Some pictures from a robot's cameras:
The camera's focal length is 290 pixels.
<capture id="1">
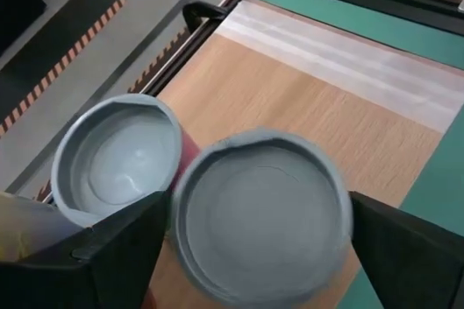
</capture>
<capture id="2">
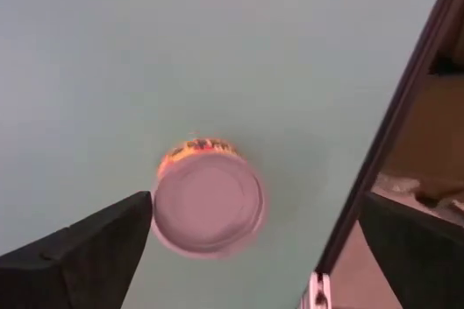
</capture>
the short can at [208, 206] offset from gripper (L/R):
Left: 2.2 cm.
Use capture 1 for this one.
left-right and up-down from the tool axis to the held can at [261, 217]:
Right: 0.1 cm / down: 0.2 cm.
